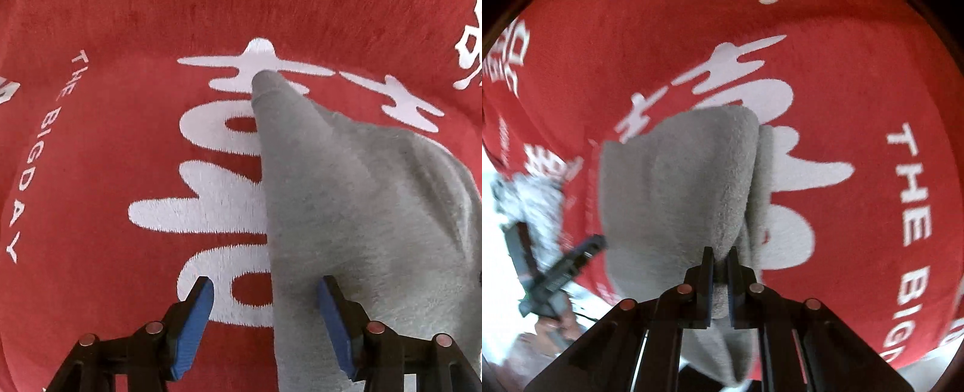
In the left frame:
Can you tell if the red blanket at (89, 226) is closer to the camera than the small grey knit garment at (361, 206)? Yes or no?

no

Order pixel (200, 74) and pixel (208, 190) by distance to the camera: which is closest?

pixel (208, 190)

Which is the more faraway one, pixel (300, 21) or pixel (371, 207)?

pixel (300, 21)

